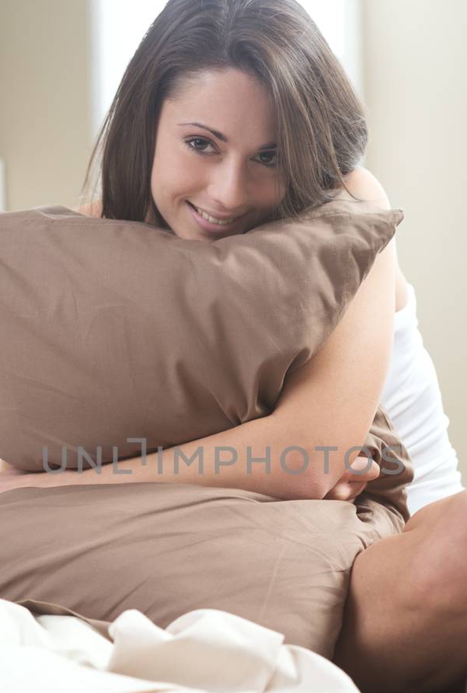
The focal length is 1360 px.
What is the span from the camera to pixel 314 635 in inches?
50.1

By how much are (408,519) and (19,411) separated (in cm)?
48

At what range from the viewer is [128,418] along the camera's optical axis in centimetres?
144

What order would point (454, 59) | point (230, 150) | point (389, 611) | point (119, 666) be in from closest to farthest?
point (119, 666)
point (389, 611)
point (230, 150)
point (454, 59)

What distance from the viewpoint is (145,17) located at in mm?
3575

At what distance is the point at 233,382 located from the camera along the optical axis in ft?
4.68

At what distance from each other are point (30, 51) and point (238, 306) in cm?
248

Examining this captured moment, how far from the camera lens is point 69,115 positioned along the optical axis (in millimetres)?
3625

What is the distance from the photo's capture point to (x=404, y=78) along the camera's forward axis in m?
3.16

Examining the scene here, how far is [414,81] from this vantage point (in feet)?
10.3

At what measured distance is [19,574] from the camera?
1322mm

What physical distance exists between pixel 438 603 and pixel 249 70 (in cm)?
69

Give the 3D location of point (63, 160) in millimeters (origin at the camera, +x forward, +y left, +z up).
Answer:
(3625, 447, 488)

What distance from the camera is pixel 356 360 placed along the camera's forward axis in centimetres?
150

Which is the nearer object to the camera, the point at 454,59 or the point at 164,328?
the point at 164,328

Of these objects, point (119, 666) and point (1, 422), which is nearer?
point (119, 666)

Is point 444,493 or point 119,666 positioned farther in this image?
point 444,493

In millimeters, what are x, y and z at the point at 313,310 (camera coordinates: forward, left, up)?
(1421, -83, 37)

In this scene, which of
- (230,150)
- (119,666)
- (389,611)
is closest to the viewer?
(119,666)

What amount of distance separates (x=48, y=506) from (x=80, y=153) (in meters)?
2.30

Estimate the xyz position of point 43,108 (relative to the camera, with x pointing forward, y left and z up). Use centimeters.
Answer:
(368, 51, 63)

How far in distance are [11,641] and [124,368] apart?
36 centimetres

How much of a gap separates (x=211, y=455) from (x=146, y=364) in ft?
0.40
